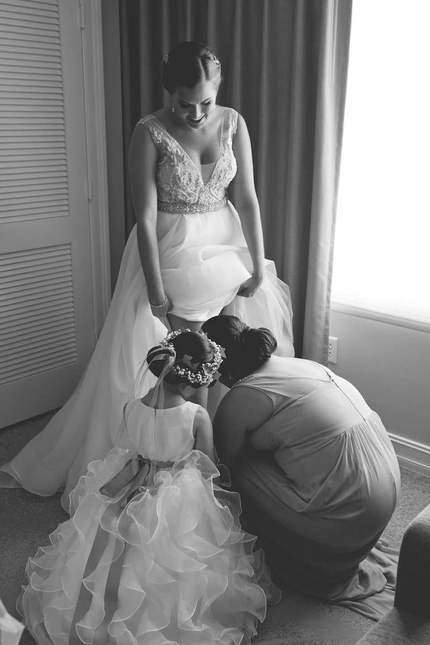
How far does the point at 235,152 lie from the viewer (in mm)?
2381

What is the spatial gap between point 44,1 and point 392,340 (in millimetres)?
2212

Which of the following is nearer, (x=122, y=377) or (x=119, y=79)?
(x=122, y=377)

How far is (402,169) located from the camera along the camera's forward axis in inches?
98.5

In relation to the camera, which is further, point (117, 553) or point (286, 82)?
point (286, 82)

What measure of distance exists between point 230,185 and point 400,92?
805 mm

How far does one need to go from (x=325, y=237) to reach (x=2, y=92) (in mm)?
1584

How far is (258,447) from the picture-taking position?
1925mm

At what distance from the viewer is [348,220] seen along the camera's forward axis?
2.72m

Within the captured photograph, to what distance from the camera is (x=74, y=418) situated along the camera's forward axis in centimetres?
260

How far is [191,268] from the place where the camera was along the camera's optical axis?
7.39ft

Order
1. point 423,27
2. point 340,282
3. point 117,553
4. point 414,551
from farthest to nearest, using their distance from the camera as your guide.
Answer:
point 340,282 > point 423,27 > point 117,553 > point 414,551

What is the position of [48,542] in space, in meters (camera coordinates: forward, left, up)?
(2.23, 0.61, -0.80)

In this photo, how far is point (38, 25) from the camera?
9.27 feet

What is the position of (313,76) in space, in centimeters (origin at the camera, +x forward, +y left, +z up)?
(256, -41, 103)

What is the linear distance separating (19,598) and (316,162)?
1.94m

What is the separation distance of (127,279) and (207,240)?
0.36 m

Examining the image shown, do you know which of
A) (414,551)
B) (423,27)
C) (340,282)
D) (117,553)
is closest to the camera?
(414,551)

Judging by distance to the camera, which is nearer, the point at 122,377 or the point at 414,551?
the point at 414,551

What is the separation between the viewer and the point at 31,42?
2.81m

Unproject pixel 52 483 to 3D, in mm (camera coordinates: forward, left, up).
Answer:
(2515, 669, -662)

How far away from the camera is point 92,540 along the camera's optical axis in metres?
1.76

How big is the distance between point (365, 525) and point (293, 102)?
5.62 ft
